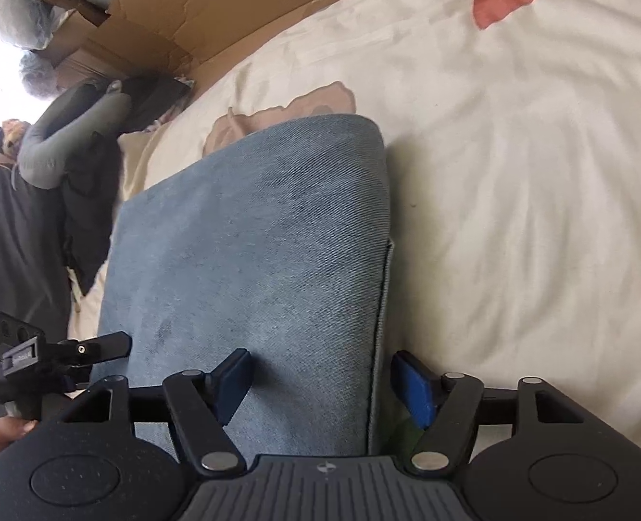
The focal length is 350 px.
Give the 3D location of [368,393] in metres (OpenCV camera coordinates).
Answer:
(0.016, 0.045, 0.116)

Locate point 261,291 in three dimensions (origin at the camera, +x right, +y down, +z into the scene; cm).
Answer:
(-2.5, 1.3, 14.9)

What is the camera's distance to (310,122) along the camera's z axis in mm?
161

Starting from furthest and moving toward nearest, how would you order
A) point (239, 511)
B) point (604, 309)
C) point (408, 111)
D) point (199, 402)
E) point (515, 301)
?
point (408, 111), point (515, 301), point (604, 309), point (199, 402), point (239, 511)

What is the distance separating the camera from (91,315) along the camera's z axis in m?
0.489

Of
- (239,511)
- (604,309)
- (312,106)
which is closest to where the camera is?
(239,511)

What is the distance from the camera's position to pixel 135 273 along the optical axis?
0.777ft

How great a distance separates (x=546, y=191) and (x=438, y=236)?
0.180 feet

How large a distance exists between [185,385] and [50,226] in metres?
0.706

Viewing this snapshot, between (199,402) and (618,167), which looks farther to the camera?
(618,167)

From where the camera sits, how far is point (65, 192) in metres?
0.509

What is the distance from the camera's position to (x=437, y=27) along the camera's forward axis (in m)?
0.195

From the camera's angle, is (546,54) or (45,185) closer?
(546,54)

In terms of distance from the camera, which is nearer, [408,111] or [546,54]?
[546,54]

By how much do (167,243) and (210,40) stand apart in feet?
1.557

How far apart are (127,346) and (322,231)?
16.8 cm

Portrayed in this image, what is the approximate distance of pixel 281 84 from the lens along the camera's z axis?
0.298m

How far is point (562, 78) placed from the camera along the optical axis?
0.432 ft

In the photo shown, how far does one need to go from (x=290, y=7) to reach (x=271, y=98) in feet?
0.715

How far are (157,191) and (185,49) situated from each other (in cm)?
46.5

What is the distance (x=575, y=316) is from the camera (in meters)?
0.109

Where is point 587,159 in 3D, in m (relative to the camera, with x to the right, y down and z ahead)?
(0.114, -0.045, 0.118)

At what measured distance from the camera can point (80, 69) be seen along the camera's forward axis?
1.836 feet
